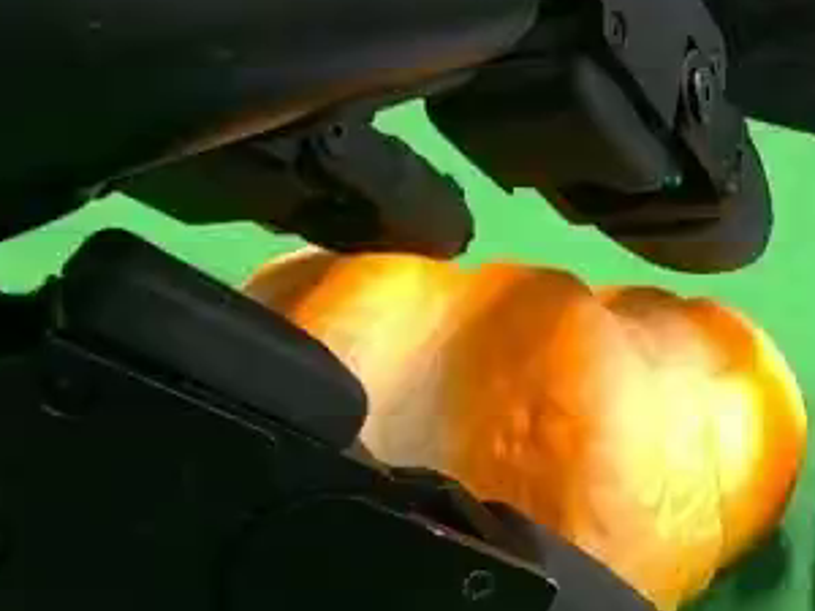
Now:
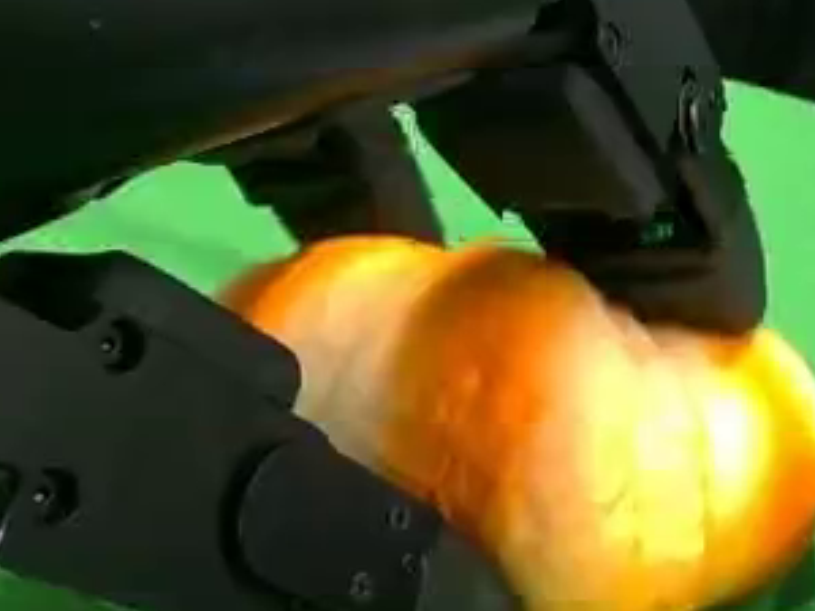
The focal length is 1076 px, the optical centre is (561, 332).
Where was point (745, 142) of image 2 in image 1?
hidden
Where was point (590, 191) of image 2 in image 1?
moved
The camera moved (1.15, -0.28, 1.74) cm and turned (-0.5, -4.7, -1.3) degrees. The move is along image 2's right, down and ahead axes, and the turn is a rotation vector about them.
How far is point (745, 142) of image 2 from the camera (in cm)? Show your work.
Same point in image 1: hidden, so can't triangulate
Estimated depth ~ 39.7 cm
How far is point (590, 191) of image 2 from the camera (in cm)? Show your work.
Same point in image 1: it moved, so can't triangulate
Estimated depth ~ 12.9 cm
